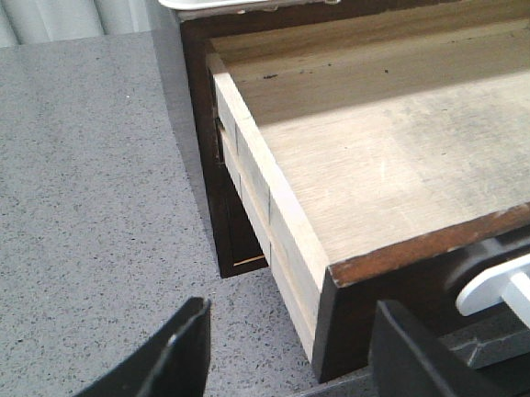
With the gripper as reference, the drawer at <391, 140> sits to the right.
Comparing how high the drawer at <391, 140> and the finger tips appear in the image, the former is higher.
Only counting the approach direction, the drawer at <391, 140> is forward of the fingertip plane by 8.0 inches.
